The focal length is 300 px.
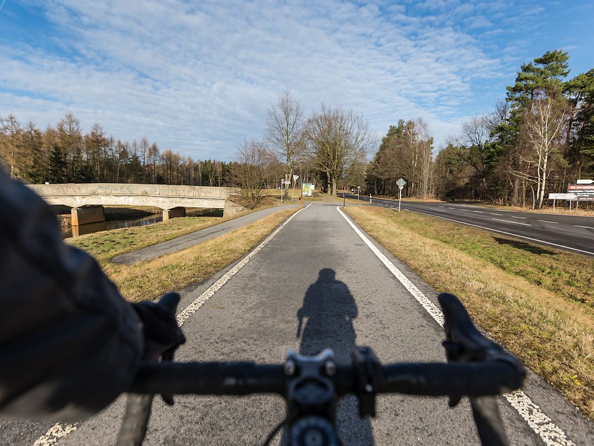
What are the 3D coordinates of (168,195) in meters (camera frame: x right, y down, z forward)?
(-15.20, -3.29, 34.98)

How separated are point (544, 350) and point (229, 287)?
13.6 feet

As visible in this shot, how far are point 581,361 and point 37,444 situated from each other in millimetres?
4456

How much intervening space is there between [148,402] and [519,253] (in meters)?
11.6

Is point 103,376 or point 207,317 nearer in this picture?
point 103,376

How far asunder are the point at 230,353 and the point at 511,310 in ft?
12.4

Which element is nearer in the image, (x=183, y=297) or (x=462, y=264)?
(x=183, y=297)

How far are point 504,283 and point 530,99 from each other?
133ft

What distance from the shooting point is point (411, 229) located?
15.5m

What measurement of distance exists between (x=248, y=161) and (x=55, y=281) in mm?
34057

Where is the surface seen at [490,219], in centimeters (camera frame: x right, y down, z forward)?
(1242, -22, 1916)

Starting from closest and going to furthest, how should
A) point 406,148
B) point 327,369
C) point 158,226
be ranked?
point 327,369, point 158,226, point 406,148

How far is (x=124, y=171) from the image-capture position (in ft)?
222

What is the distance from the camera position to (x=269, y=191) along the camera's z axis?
46.5 metres

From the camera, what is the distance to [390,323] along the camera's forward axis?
3.59m

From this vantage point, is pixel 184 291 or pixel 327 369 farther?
pixel 184 291

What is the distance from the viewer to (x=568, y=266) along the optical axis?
25.8 feet

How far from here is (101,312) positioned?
2.29 ft

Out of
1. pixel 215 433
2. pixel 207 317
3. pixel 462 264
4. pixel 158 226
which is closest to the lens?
pixel 215 433

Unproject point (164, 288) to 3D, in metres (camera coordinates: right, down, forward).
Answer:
(-2.20, 1.09, 4.89)

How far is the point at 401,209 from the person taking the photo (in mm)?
27964

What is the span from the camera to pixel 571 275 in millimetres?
7293

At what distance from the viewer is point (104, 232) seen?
2130 cm
